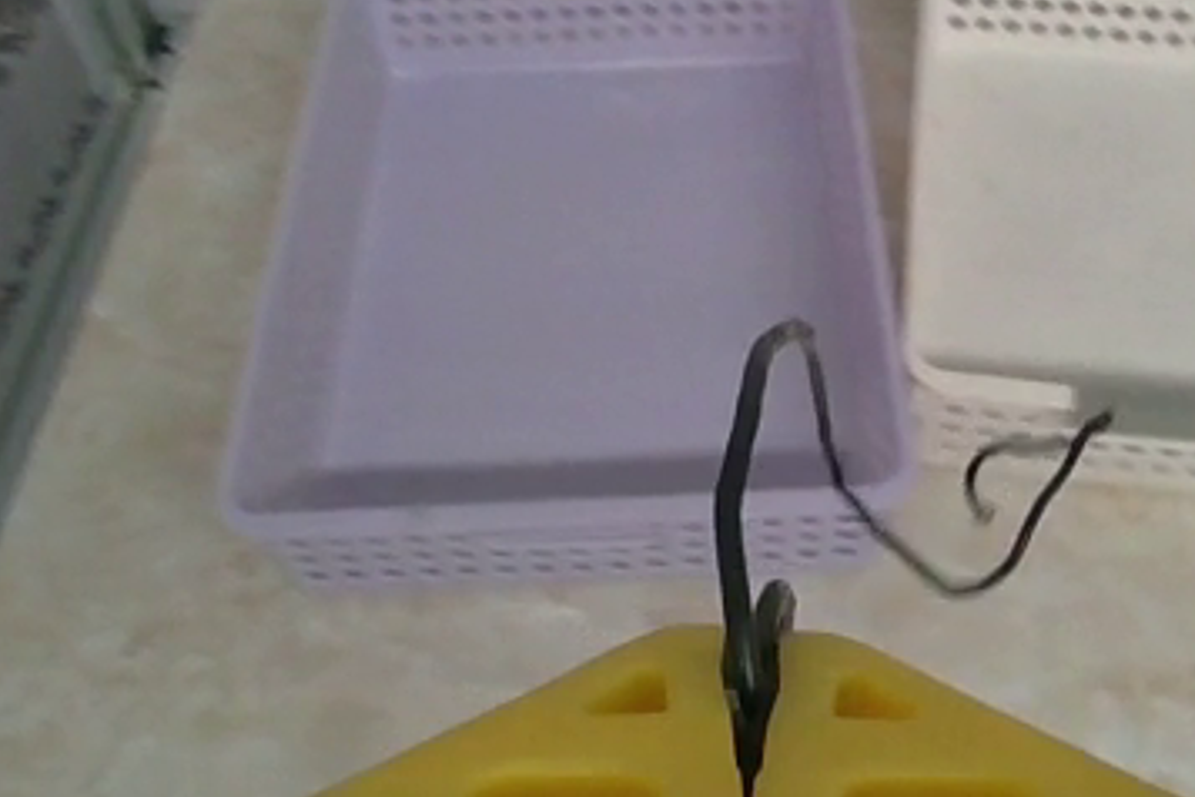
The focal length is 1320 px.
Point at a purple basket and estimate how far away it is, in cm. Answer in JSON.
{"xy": [580, 155], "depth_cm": 68.9}
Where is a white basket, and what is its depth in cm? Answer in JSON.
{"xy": [1159, 232], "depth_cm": 65.3}
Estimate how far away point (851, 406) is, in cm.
57.4
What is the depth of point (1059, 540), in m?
0.549
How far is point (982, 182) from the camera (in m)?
0.674
